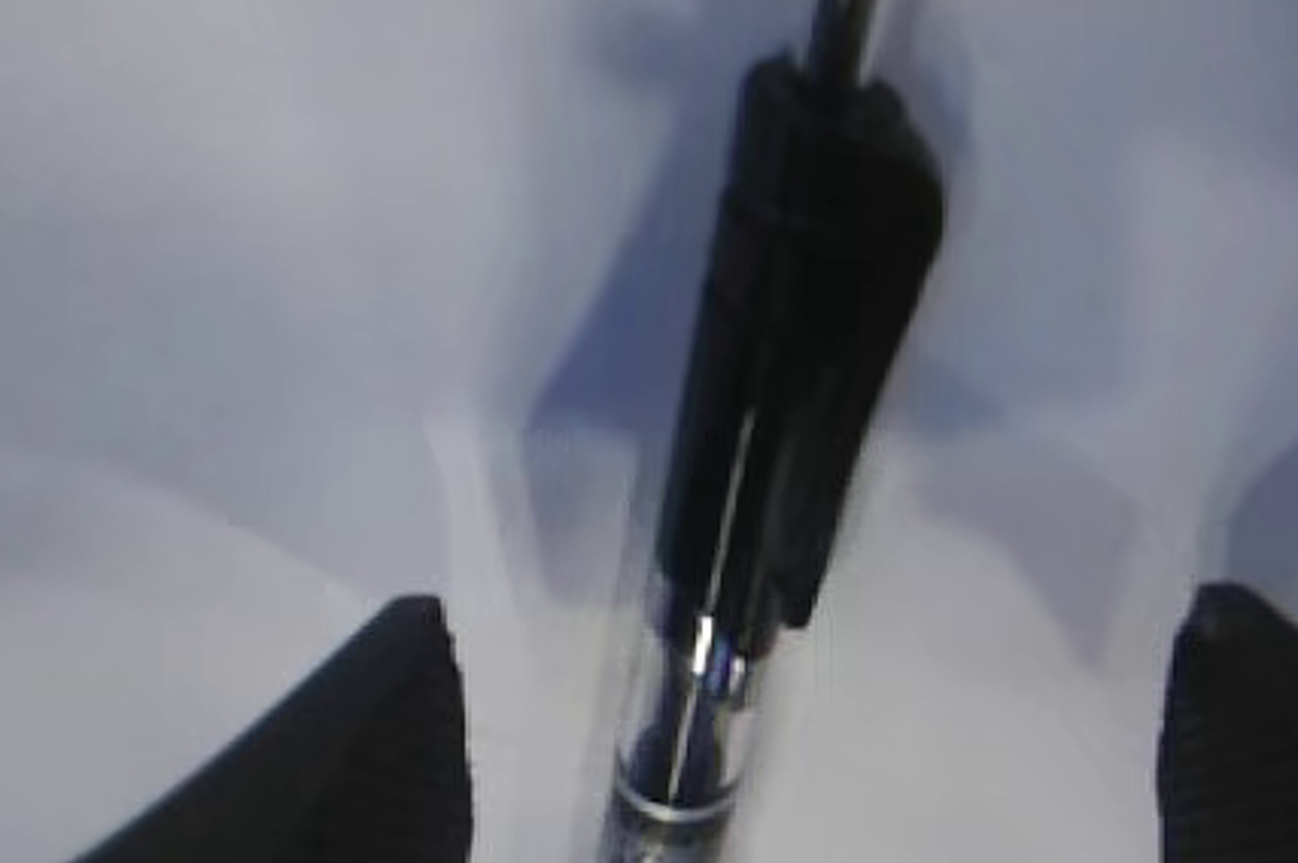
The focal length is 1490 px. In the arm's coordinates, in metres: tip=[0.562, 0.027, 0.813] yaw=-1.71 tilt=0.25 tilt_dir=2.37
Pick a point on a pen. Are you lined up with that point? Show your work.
Pen: at (767, 475)
Where the gripper would land: (805, 612)
Gap right in the picture: about -0.002 m
Gap up in the picture: about 0.016 m
Picture right, in the arm's axes = (cos(yaw), sin(yaw)) = (cos(-1.71), sin(-1.71)) = (-0.139, -0.990)
Picture up, in the arm's axes = (-sin(yaw), cos(yaw)) = (0.990, -0.139)
Move = gap right * picture right + gap up * picture up = -0.002 * (-0.139, -0.990) + 0.016 * (0.990, -0.139) = (0.016, 0.000) m
Target = tip + move = (0.562, 0.027) + (0.016, 0.000) = (0.578, 0.027) m
Length of the move = sqrt(0.016^2 + 0.000^2) = 0.016 m
Lined up (within 0.02 m)? 0.016 < 0.02, so yes
